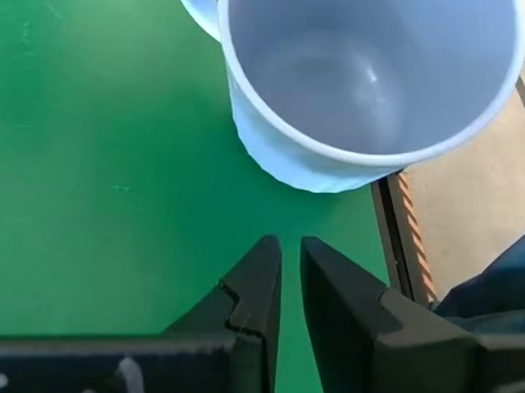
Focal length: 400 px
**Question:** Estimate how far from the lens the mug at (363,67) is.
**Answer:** 0.165 m

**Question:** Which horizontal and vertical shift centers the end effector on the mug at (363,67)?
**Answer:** 0.034 m right, then 0.043 m up

